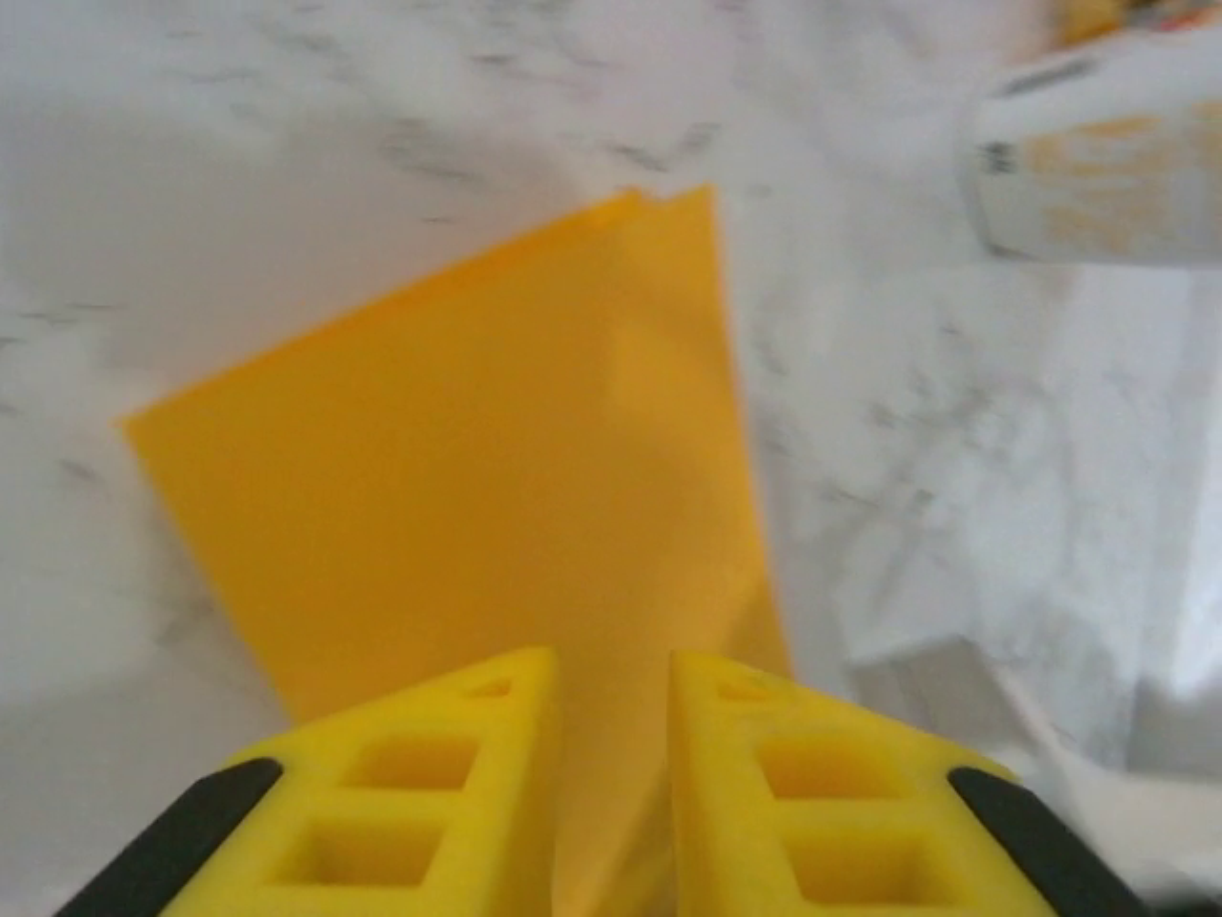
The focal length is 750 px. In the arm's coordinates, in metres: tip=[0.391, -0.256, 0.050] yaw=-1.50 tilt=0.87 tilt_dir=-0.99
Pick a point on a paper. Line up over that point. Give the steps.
Paper: at (480, 461)
Where the gripper would land: (454, 616)
Gap right in the image ~ 0.006 m
Gap up in the image ~ 0.025 m
Image right, in the arm's axes = (cos(yaw), sin(yaw)) = (cos(-1.50), sin(-1.50)) = (0.071, -0.997)
Image up, in the arm's axes = (-sin(yaw), cos(yaw)) = (0.997, 0.071)
Move = gap right * image right + gap up * image up = 0.006 * (0.071, -0.997) + 0.025 * (0.997, 0.071) = (0.025, -0.004) m
Target = tip + move = (0.391, -0.256) + (0.025, -0.004) = (0.416, -0.260) m
Length of the move = sqrt(0.025**2 + (-0.004)**2) = 0.025 m
Already lined up (within 0.02 m)? 0.025 >= 0.02, so no
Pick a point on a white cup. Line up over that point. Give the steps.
White cup: at (1108, 144)
Where the gripper would land: (454, 616)
Gap right in the image ~ 0.186 m
Gap up in the image ~ 0.101 m
Image right, in the arm's axes = (cos(yaw), sin(yaw)) = (cos(-1.50), sin(-1.50)) = (0.071, -0.997)
Image up, in the arm's axes = (-sin(yaw), cos(yaw)) = (0.997, 0.071)
Move = gap right * image right + gap up * image up = 0.186 * (0.071, -0.997) + 0.101 * (0.997, 0.071) = (0.114, -0.178) m
Target = tip + move = (0.391, -0.256) + (0.114, -0.178) = (0.505, -0.434) m
Length of the move = sqrt(0.114**2 + (-0.178)**2) = 0.211 m
Already lined up (within 0.02 m)? 0.211 >= 0.02, so no
